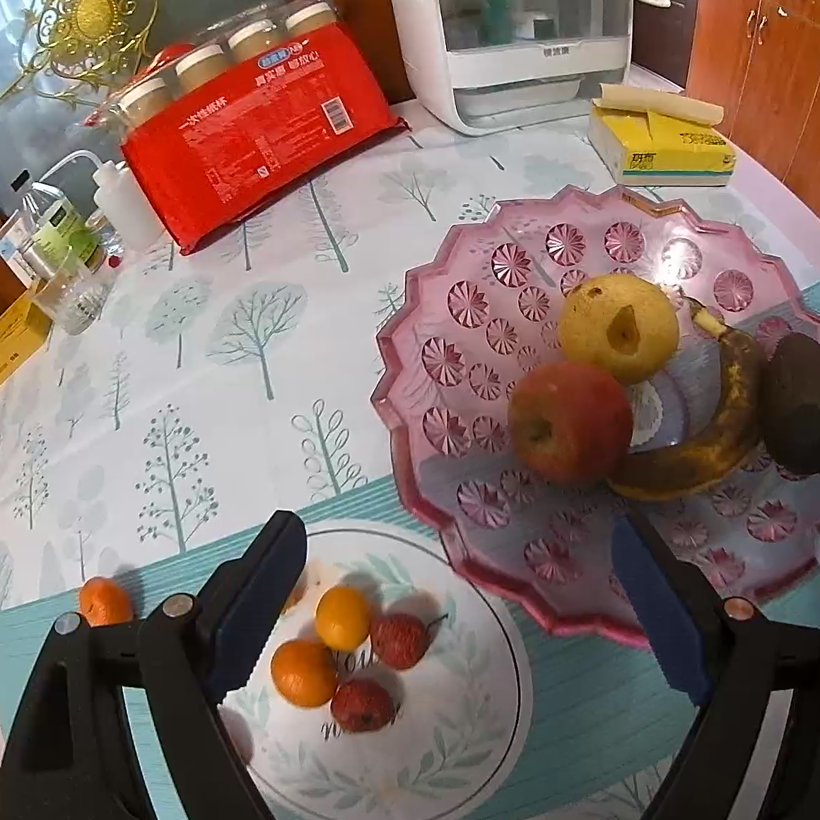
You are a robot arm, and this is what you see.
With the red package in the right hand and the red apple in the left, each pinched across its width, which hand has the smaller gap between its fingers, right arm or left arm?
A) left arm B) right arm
A)

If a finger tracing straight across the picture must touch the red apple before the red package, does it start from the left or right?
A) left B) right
B)

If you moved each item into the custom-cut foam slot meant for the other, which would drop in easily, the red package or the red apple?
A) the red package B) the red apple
B)

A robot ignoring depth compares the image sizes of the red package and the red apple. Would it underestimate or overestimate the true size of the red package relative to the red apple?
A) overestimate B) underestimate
B)

